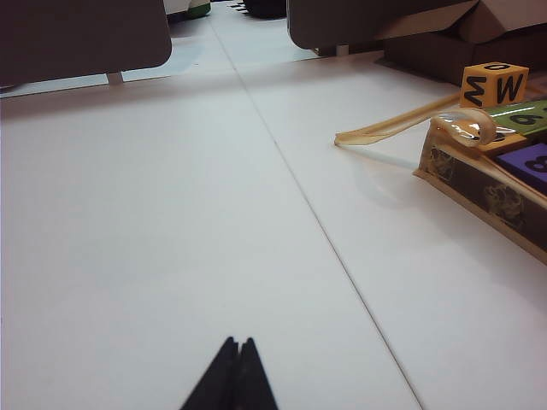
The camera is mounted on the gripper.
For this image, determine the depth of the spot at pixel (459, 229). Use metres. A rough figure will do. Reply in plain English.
0.32 m from the camera.

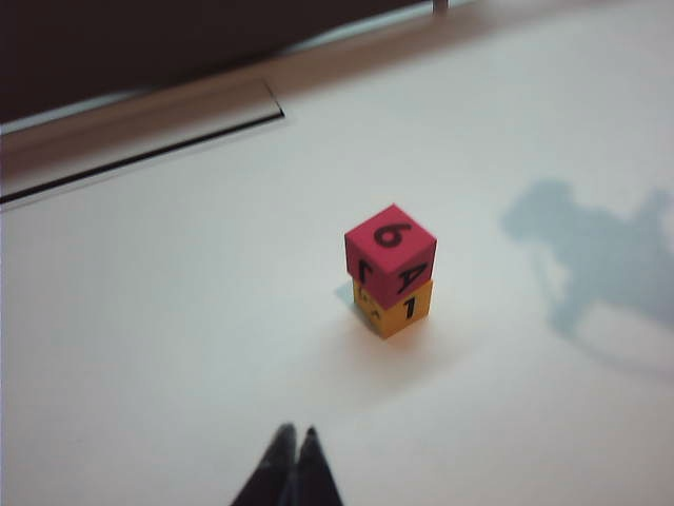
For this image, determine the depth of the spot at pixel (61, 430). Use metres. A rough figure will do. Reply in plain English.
0.39 m from the camera.

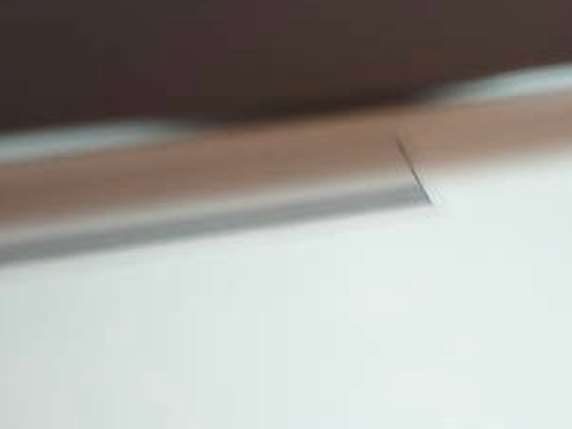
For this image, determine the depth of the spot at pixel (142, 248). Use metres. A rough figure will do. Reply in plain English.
0.63 m from the camera.

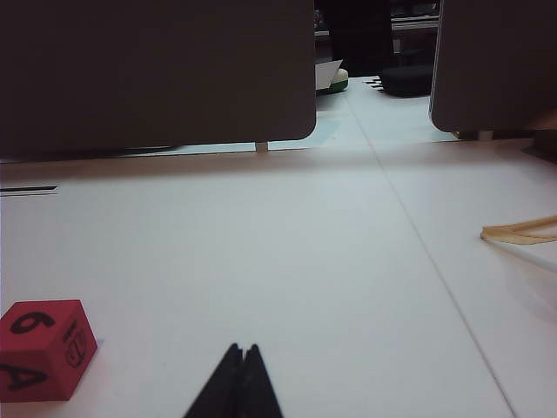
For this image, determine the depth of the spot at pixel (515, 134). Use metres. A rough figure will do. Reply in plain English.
0.73 m from the camera.

